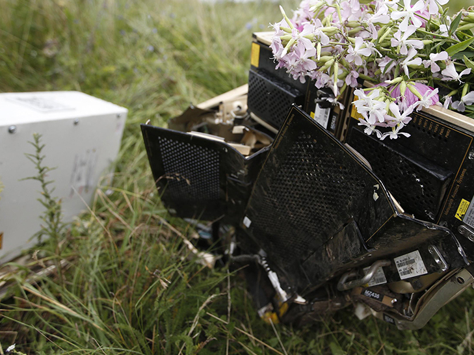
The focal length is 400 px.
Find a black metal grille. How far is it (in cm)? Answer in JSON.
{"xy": [314, 201], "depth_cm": 59.6}
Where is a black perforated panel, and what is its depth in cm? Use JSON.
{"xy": [404, 174], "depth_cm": 53.5}
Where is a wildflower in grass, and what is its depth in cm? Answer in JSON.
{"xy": [396, 61], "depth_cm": 52.6}
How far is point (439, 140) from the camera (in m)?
0.504
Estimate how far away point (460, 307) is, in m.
0.845
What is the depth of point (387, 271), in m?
0.587
